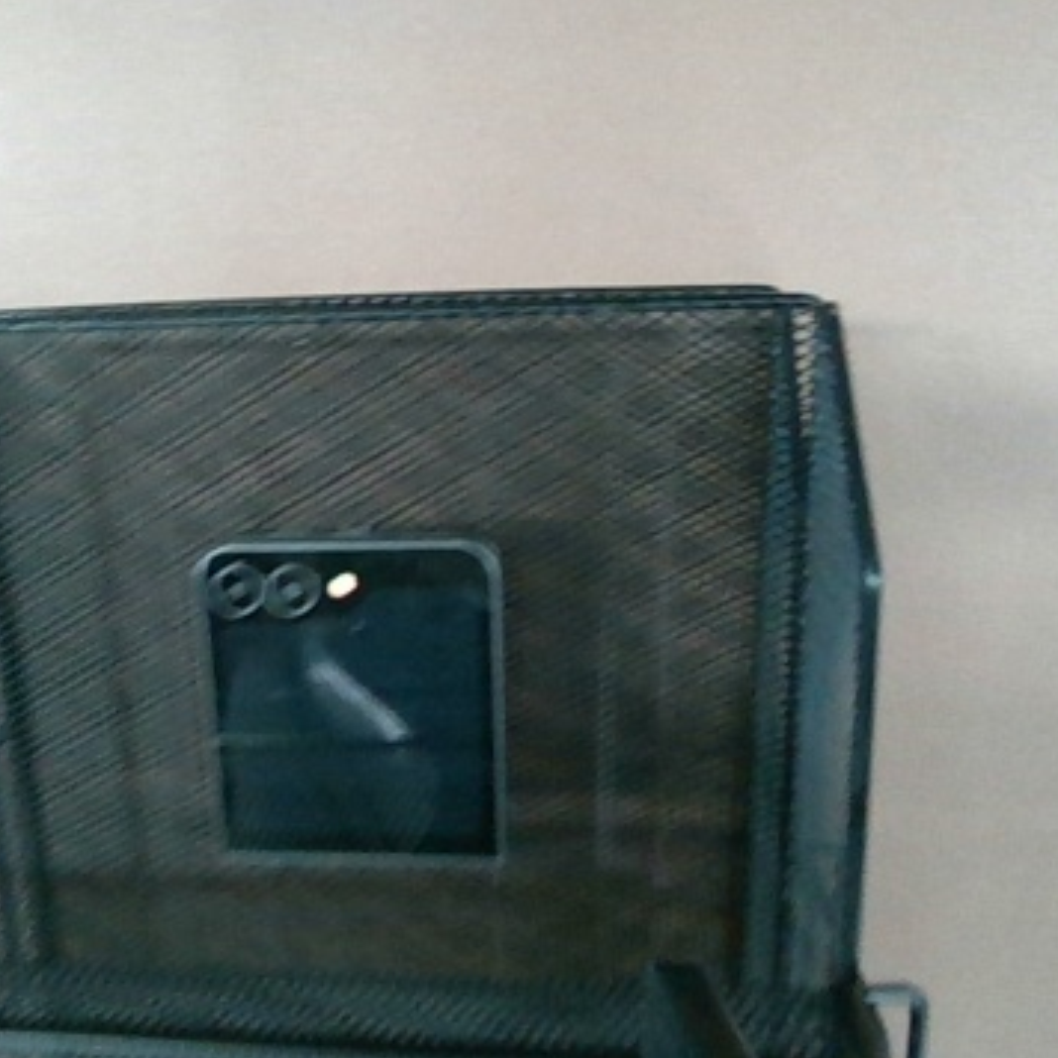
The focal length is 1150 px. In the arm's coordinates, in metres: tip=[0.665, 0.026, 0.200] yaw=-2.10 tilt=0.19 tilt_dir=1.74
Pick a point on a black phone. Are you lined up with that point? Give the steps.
Black phone: pixel (358, 658)
Where the gripper would land: (411, 714)
Gap right in the image ≈ -0.013 m
Gap up in the image ≈ 0.014 m
Image right, in the arm's axes = (cos(yaw), sin(yaw)) = (cos(-2.10), sin(-2.10)) = (-0.505, -0.863)
Image up, in the arm's axes = (-sin(yaw), cos(yaw)) = (0.863, -0.505)
Move = gap right × image right + gap up × image up = -0.013 × (-0.505, -0.863) + 0.014 × (0.863, -0.505) = (0.019, 0.004) m
Goal = tip + move = (0.665, 0.026) + (0.019, 0.004) = (0.684, 0.030) m
Length of the move = √(0.019² + 0.004²) = 0.019 m
Lined up (within 0.02 m)? 0.019 < 0.02, so yes
